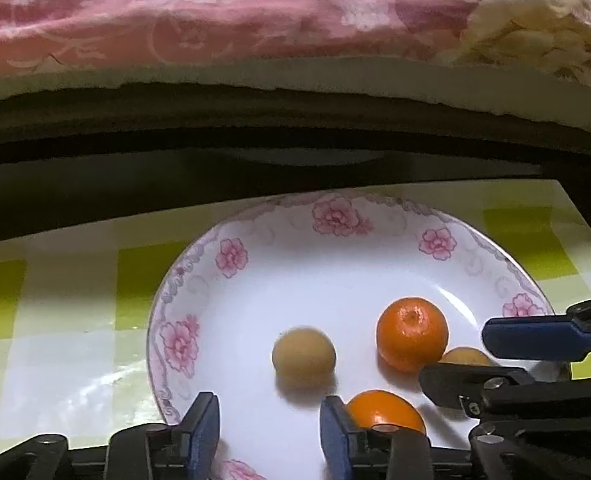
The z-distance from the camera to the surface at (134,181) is 25.7 cm.
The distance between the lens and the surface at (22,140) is 23.5 cm.
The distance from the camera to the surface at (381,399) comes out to 16.2 cm.
